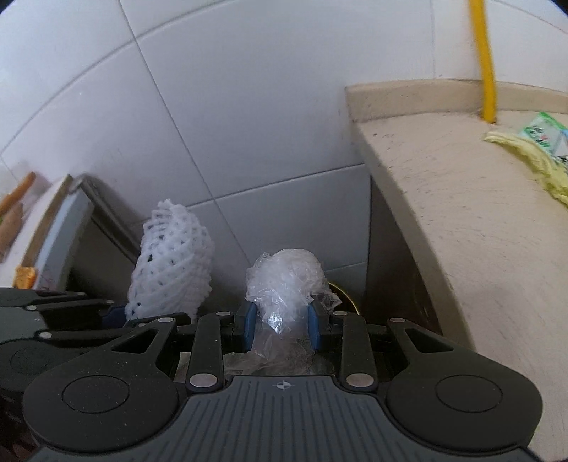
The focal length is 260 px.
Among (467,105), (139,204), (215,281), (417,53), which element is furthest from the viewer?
(215,281)

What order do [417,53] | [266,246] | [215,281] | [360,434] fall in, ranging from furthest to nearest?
[215,281] > [266,246] > [417,53] > [360,434]

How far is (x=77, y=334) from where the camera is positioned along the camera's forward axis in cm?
9.6

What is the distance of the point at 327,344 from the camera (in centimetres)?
9.5

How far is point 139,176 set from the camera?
32.6cm

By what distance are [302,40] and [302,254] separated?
8.89 inches

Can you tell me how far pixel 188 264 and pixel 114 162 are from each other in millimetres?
243

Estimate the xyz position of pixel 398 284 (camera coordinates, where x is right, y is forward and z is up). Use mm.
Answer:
(159, 342, -62)

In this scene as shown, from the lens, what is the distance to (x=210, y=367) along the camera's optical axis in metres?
0.061

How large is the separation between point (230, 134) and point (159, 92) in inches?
4.05

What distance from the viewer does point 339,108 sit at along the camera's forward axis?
286mm

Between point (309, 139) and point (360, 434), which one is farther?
point (309, 139)

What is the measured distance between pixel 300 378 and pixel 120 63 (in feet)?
1.087

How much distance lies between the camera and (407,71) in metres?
0.246

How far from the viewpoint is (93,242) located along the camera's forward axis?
371 mm

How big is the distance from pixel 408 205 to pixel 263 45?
8.45 inches

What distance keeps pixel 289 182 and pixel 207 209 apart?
13.0cm

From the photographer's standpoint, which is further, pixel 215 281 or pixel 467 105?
pixel 215 281

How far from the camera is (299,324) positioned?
12.4 centimetres

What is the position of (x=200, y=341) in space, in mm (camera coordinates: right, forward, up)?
(-26, 74, -31)

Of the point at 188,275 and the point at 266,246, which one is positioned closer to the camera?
the point at 188,275

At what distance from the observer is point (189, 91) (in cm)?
25.1

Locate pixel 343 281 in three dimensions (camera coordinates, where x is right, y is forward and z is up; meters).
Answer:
(0.130, 0.575, -0.093)
